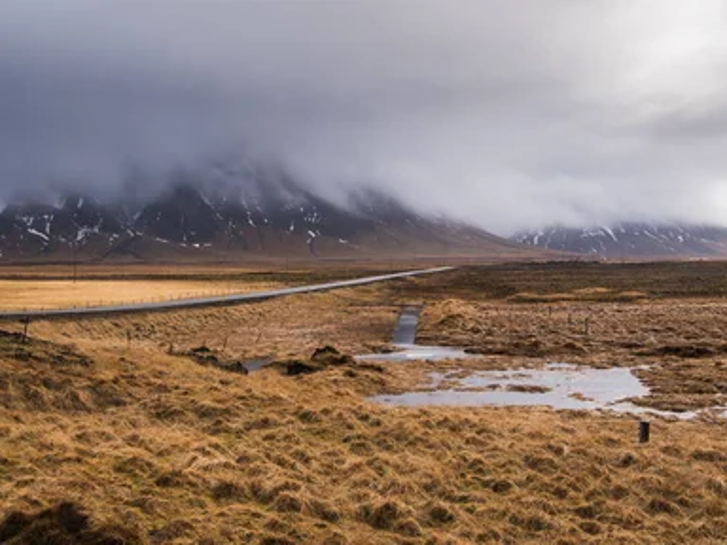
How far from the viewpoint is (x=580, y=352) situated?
41210mm

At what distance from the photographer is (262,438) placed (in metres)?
16.6

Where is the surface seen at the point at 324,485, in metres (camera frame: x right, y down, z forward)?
(-0.77, 4.20, 13.45)

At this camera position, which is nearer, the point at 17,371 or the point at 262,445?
the point at 262,445

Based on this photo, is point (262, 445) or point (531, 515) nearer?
point (531, 515)

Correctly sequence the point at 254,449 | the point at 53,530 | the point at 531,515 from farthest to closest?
the point at 254,449, the point at 531,515, the point at 53,530

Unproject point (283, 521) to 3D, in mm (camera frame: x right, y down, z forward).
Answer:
(-1342, 4137, 11293)

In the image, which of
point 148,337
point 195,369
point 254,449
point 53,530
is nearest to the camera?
point 53,530

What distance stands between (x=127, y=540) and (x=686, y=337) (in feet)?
150

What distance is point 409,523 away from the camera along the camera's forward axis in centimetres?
1181

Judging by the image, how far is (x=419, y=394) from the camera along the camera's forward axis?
94.2 feet

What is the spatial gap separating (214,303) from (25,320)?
26415 mm

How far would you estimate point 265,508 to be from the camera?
11972 mm

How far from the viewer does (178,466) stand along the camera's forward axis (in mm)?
13440

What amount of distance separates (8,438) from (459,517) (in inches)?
374

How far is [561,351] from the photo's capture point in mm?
41857

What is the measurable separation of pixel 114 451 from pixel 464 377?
2195 centimetres

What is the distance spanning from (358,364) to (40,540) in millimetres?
23916

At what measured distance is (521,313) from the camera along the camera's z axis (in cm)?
6808

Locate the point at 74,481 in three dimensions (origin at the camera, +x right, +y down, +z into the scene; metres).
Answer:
(-5.06, 3.67, 11.75)

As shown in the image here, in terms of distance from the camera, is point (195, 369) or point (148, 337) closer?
point (195, 369)

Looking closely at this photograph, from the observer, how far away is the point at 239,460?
1447 centimetres

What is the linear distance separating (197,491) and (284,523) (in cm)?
209
